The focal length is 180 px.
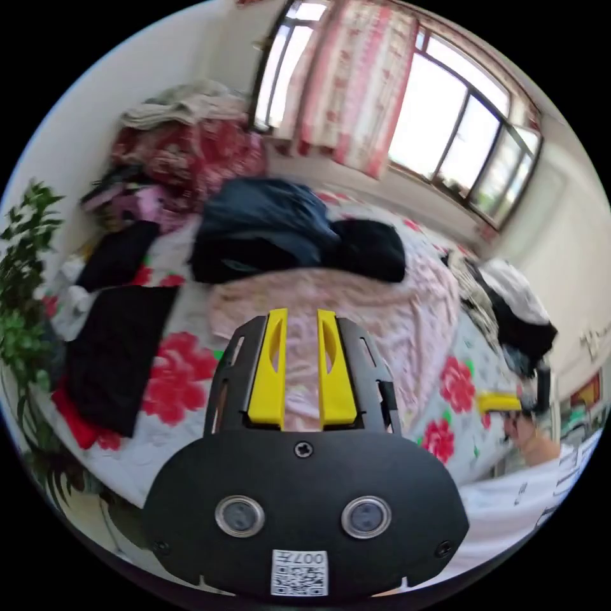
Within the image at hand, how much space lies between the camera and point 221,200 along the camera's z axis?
482mm
